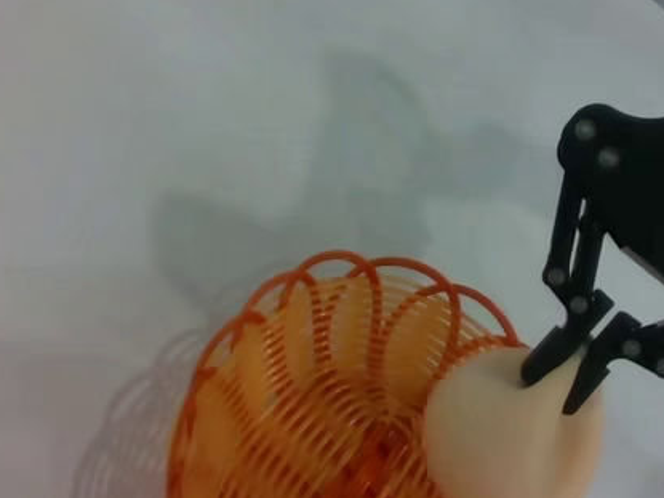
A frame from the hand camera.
[request] How much further away from here is the spot at pixel (653, 442) than the pastry near (511, 445)?
a) 6.9 inches
b) 11.3 inches
[reply] a
[request] The pastry near (511, 445) is how far from the spot at pixel (653, 442)?
a) 12.7 inches
b) 7.9 inches
c) 3.1 inches
d) 4.9 inches
[reply] b
[request] Is the spot at pixel (656, 60) farther from the camera than the spot at pixel (405, 104)?
a) Yes
b) No
[reply] a
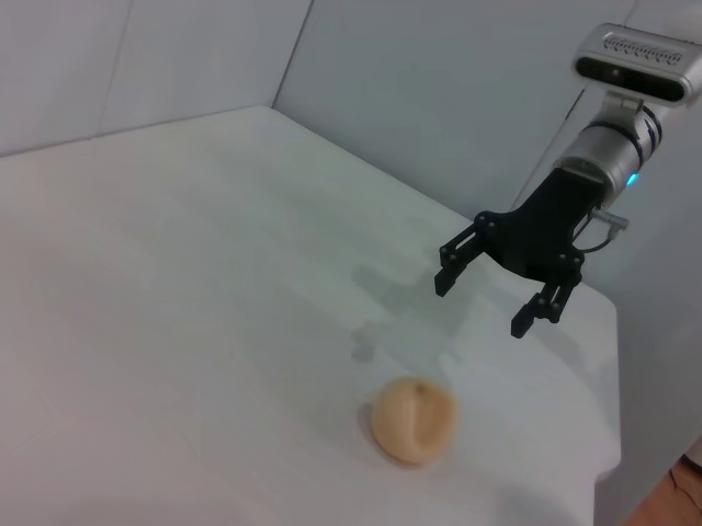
[request] How much further away from here is the spot at pixel (357, 164) than the spot at pixel (58, 345)?
a) 75.5 inches
b) 37.5 inches
c) 18.7 inches
[reply] c
[request] The pastry near (414, 419) is how far from the spot at pixel (15, 468)?
a) 9.5 inches
b) 19.7 inches
[reply] a
[request] Is the pastry near (414, 419) farther from the camera than the spot at pixel (15, 468)?
a) No
b) Yes
[reply] b
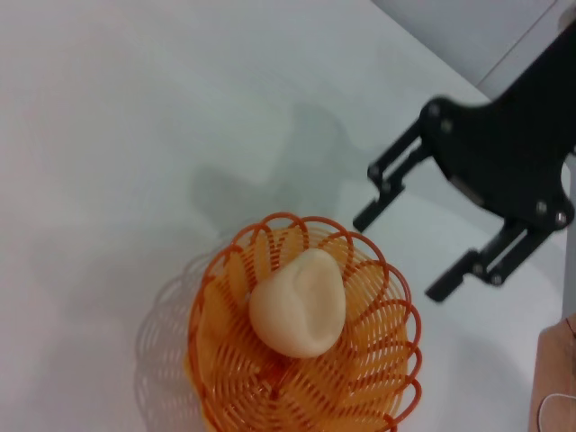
[request] How much further away from here is the spot at pixel (371, 158) than the basket near (378, 379)?
a) 6.9 inches
b) 13.6 inches
c) 3.5 inches
d) 1.8 inches
[reply] a
[request] The basket near (378, 379) is how far from the pastry near (299, 305)?
a) 5.0 inches
b) 2.6 inches
[reply] b
